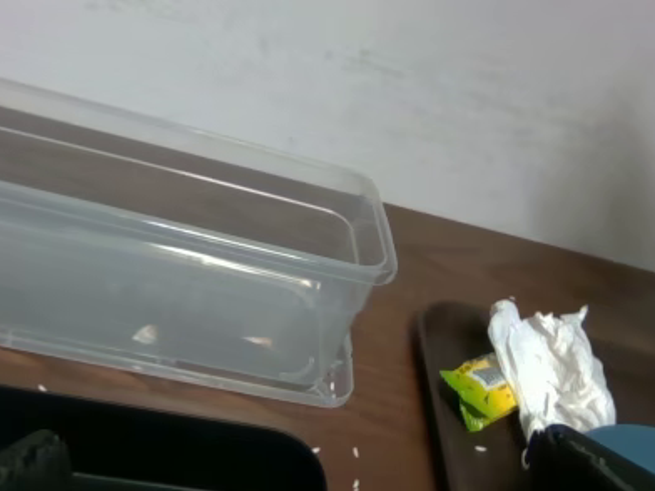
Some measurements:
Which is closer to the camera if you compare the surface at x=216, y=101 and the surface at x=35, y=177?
The surface at x=35, y=177.
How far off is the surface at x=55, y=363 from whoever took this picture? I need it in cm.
Around 29.5 cm.
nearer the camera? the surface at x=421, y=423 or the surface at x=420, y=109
The surface at x=421, y=423.
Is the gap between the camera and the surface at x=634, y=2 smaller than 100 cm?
Yes.
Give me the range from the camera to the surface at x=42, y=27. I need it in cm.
Around 52.6 cm.
